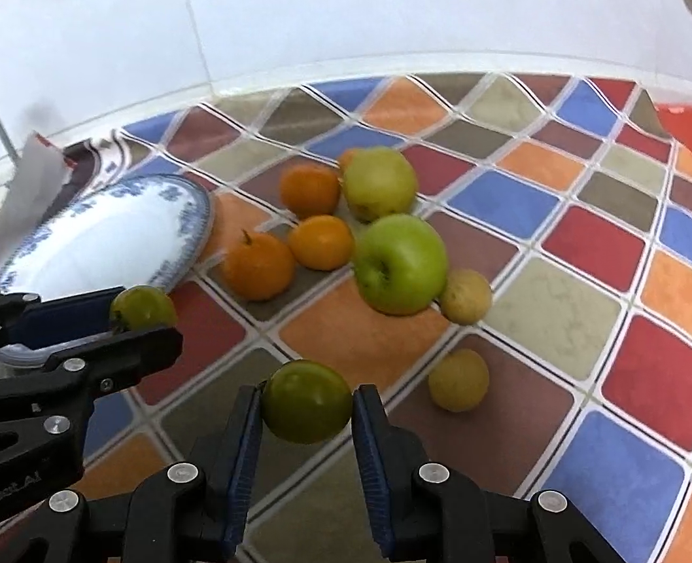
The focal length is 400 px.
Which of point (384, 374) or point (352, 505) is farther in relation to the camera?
point (384, 374)

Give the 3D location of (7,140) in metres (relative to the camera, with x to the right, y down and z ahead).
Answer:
(-0.359, -0.157, 0.301)

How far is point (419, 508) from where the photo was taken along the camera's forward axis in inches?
2.76

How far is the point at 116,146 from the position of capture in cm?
39.4

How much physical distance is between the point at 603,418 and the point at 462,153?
0.250 metres

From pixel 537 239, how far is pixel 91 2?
0.484 m

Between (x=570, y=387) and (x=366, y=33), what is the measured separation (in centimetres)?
37.6

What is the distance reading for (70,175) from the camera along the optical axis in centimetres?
39.8

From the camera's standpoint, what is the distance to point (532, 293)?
215 millimetres

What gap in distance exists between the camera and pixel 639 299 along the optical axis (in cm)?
20.2

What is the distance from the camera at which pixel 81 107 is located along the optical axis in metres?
0.380

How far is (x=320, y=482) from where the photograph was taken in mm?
154

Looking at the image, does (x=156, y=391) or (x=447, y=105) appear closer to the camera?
(x=156, y=391)

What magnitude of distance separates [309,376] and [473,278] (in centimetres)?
11.3

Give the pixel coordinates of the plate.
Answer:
(118, 237)

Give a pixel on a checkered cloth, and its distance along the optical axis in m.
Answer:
(628, 381), 0.167 m

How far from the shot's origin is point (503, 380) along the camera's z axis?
0.180 m

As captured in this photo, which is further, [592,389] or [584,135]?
[584,135]

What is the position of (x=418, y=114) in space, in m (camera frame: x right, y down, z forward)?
(0.077, -0.170, 0.386)
